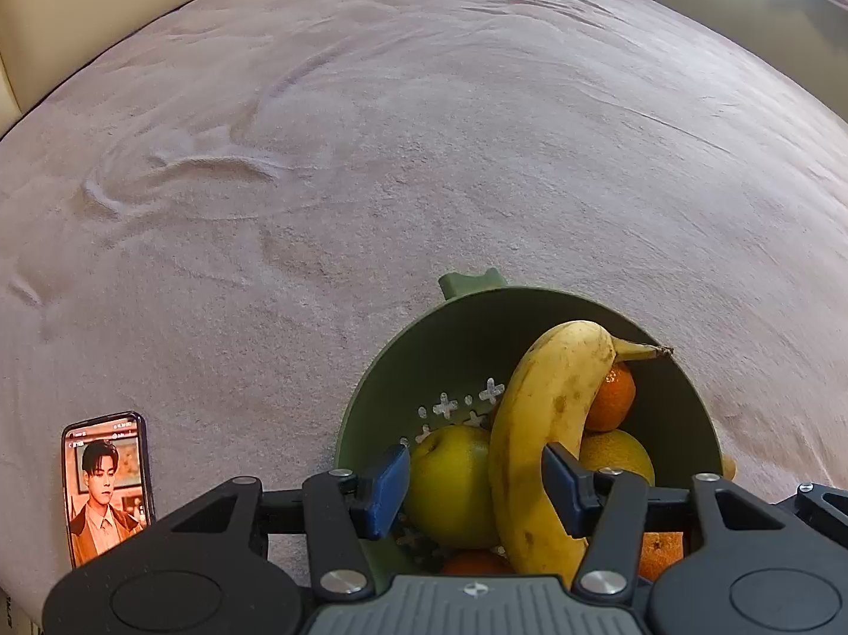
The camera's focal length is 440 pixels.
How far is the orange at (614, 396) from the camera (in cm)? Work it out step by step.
Actual span ≈ 3.7 cm
Endpoints: (597, 432), (628, 370)
Span in pixels = √((628 − 597)² + (432 − 370)²) = 69 px
Distance from the camera = focal length × actual span ÷ span in pixels = 440 × 3.7 ÷ 69 = 23.6 cm
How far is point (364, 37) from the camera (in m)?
0.496
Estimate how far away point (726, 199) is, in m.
0.455
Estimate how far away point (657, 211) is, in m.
0.408
